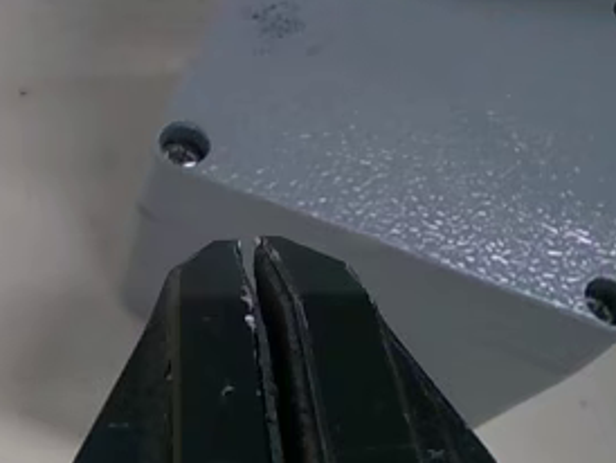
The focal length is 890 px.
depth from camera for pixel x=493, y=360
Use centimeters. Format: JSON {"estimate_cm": 13.8}
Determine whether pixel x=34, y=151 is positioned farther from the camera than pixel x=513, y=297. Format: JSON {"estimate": true}
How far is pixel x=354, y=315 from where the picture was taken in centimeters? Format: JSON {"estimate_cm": 7.8}
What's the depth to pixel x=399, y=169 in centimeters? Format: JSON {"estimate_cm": 13.8}
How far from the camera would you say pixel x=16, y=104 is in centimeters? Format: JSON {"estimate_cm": 18.5}
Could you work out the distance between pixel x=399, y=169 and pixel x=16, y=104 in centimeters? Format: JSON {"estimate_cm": 9.2}
